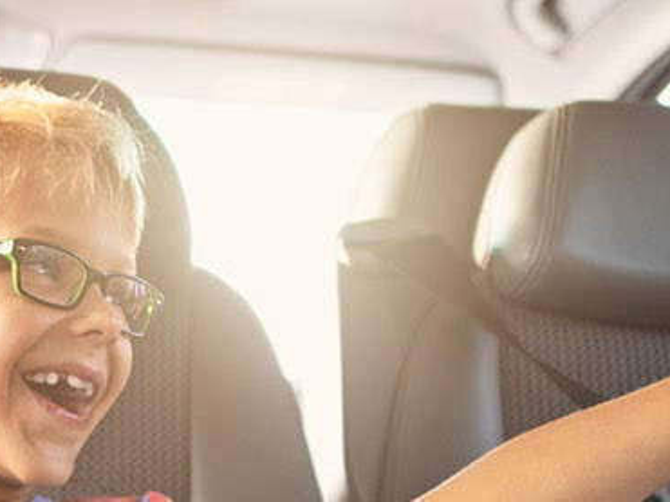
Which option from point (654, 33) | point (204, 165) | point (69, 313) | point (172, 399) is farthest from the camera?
point (654, 33)

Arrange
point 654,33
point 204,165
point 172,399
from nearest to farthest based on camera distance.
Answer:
point 172,399 → point 204,165 → point 654,33

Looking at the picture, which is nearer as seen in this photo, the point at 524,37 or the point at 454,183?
the point at 454,183

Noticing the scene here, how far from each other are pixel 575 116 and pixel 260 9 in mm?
783

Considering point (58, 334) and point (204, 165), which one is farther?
point (204, 165)

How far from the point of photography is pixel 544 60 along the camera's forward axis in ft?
8.38

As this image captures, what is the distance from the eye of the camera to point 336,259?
1737 mm

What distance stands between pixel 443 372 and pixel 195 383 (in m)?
0.42

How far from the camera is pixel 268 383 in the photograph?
1425mm

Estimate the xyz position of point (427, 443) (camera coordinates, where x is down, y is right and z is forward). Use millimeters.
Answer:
(188, 85, 1733)

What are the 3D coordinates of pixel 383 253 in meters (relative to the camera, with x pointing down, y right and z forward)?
(0.00, 0.04, 1.73)

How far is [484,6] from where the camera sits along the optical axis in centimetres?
247

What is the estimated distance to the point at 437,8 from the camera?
2.50 meters

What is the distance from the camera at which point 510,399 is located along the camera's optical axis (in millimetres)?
1821

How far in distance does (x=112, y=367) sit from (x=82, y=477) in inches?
18.4

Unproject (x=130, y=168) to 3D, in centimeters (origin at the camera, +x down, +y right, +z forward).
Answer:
(-5, -12, 99)

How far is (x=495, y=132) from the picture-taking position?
195 centimetres

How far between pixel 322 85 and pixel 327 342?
82cm

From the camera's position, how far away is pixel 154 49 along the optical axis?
244 cm

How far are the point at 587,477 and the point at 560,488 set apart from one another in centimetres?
1

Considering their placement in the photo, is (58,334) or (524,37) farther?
(524,37)

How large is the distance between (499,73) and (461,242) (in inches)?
31.9

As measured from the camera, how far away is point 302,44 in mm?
2441
